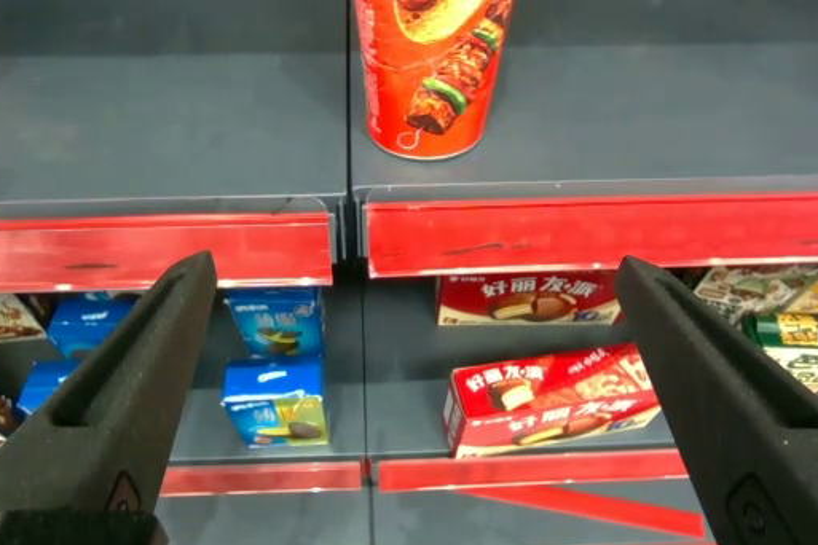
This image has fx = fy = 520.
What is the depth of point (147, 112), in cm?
31.6
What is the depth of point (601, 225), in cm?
29.5
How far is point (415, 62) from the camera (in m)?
0.247
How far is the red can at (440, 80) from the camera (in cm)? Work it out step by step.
Physical size ≈ 6.7 cm
Endpoints: (365, 80), (495, 80)
Apparent size = 495 − 365 = 130 px
Depth = focal length × physical size ÷ apparent size = 520 × 6.7 ÷ 130 = 26.8 cm
